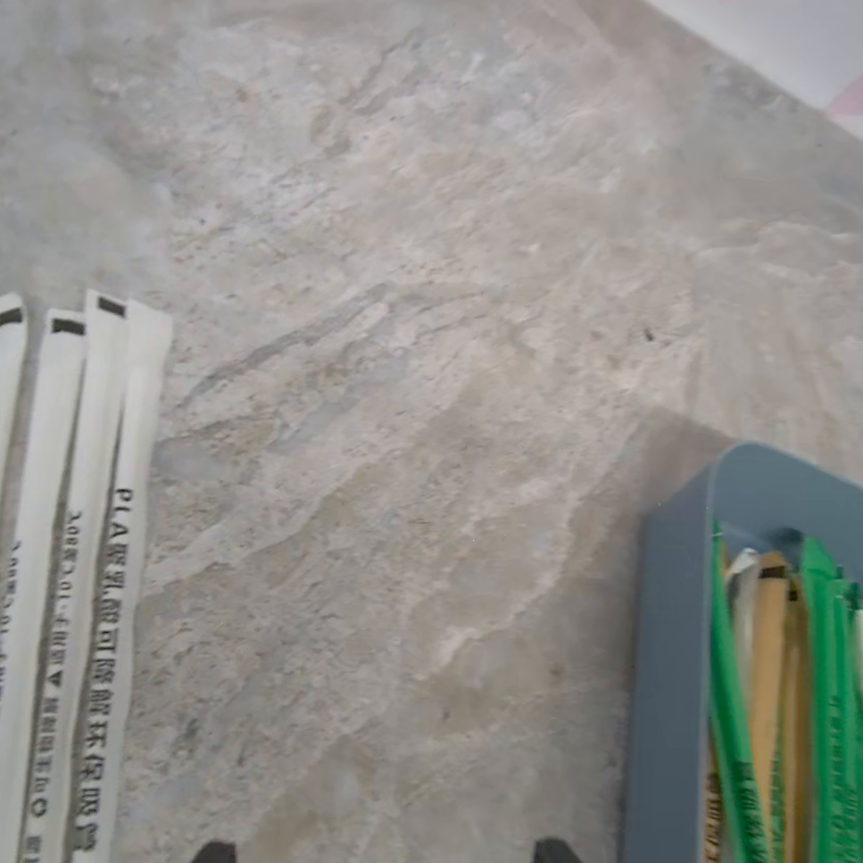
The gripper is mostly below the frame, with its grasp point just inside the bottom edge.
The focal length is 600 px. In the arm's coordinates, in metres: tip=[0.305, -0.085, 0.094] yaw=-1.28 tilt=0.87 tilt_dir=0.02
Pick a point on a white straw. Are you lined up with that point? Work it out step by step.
White straw: at (4, 314)
Spot straight below the gripper: (301, 819)
Error right in the picture ≈ -0.099 m
Error up in the picture ≈ 0.135 m
Picture right, in the arm's axes = (cos(yaw), sin(yaw)) = (cos(-1.28), sin(-1.28)) = (0.287, -0.958)
Picture up, in the arm's axes = (-sin(yaw), cos(yaw)) = (0.958, 0.287)
Move = error right × picture right + error up × picture up = -0.099 × (0.287, -0.958) + 0.135 × (0.958, 0.287) = (0.101, 0.134) m
Goal = tip + move = (0.305, -0.085) + (0.101, 0.134) = (0.406, 0.049) m
Length of the move = √(0.101² + 0.134²) = 0.168 m
Lined up (within 0.02 m)? 0.168 ≥ 0.02, so no
